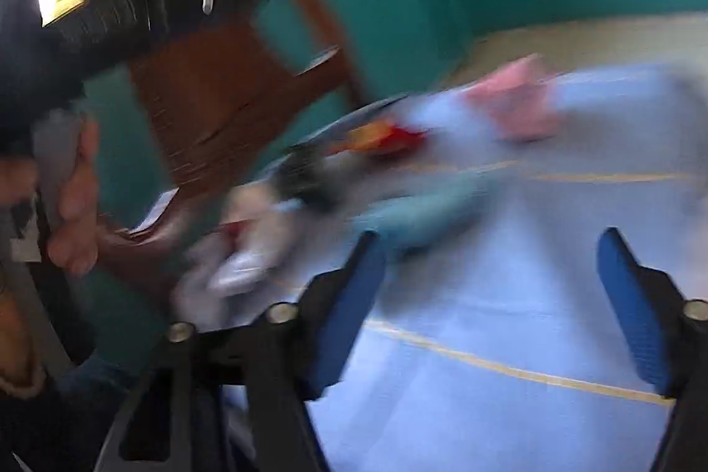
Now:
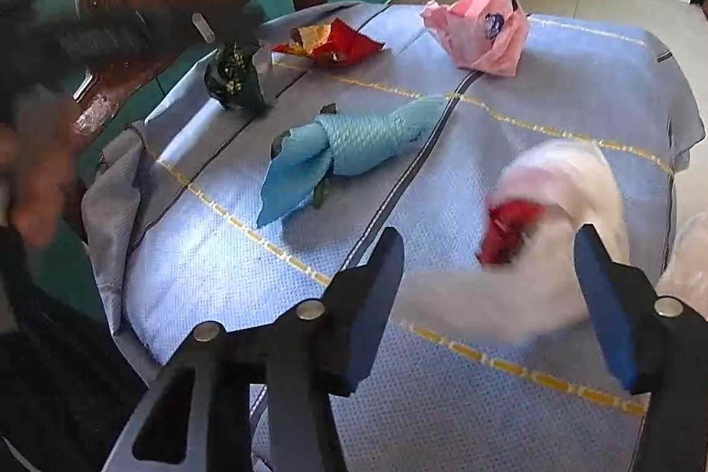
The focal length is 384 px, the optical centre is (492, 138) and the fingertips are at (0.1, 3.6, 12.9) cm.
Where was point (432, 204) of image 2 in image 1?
[497, 258]
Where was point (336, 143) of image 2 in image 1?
[406, 221]
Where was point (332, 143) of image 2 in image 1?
[402, 222]
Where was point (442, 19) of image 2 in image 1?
[476, 99]
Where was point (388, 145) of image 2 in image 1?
[453, 214]
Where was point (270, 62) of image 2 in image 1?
[334, 162]
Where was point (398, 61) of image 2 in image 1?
[449, 142]
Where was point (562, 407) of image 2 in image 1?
[612, 411]
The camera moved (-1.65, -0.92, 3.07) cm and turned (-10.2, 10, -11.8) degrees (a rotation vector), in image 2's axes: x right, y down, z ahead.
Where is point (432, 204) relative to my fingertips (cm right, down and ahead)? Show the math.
Match in image 1: (497, 258)
Lens distortion: too large to triangulate
Depth ≈ 21.4 cm
Right of the camera = (x - centre x) · depth / focal length = (432 - 492) · 21.4 / 384 = -3.3 cm
Down from the camera = (y - centre y) · depth / focal length = (204 - 138) · 21.4 / 384 = 3.7 cm
From the fingertips = (right, down, depth) - fingertips = (-3.3, 3.7, 21.4) - (0.1, 3.6, 12.9) = (-3.4, 0.1, 8.5) cm
Between the fingers? no
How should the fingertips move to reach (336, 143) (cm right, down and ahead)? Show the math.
Match in image 1: (406, 221)
Lens distortion: too large to triangulate
Depth ≈ 21.1 cm
Right of the camera ≈ -9.1 cm
Down from the camera ≈ 0.3 cm
From the fingertips = (right, down, depth) - fingertips = (-9.1, 0.3, 21.1) - (0.1, 3.6, 12.9) = (-9.2, -3.3, 8.2) cm
Between the fingers? no
